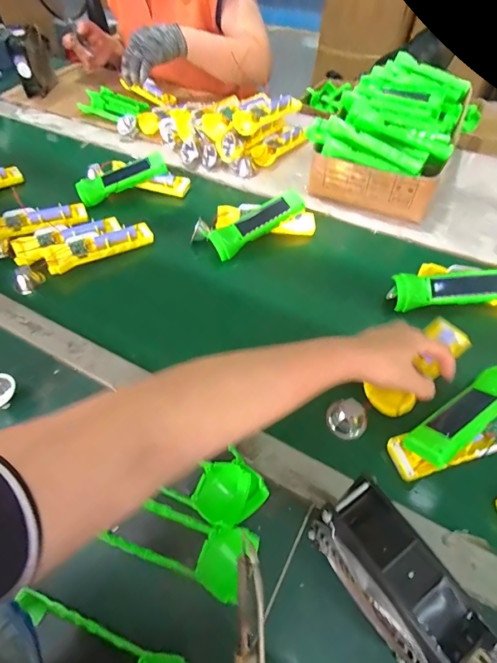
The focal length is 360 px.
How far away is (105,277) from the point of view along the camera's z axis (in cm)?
59.4

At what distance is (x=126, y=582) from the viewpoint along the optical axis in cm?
40.3

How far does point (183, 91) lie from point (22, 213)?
549 mm

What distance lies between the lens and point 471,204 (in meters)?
0.649

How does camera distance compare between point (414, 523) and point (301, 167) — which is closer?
point (414, 523)

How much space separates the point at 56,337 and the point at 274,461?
321 millimetres

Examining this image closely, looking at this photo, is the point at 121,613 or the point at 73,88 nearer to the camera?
the point at 121,613

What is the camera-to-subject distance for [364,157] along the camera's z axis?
58.7 cm

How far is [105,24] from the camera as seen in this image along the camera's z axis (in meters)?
1.484

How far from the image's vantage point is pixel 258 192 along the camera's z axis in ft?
2.354

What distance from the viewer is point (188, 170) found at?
741 millimetres

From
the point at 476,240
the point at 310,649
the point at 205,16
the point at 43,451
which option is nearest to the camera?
the point at 43,451

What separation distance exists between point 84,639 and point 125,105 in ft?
3.133

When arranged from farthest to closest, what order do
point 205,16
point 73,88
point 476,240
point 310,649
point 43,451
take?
point 73,88 → point 205,16 → point 476,240 → point 310,649 → point 43,451

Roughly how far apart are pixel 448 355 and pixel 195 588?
38.6 centimetres

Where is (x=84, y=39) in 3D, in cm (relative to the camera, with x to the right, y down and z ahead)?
(-42.1, -75.3, 93.4)

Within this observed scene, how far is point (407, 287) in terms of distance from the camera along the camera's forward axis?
0.487 meters

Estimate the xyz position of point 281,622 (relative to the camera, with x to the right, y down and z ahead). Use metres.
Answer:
(0.028, 0.246, 0.307)

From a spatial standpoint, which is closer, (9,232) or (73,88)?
(9,232)

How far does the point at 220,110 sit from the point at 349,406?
629mm

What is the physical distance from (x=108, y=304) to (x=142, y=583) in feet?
1.354

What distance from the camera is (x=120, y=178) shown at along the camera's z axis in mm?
665

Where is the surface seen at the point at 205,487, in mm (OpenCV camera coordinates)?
(-41, 147, 341)
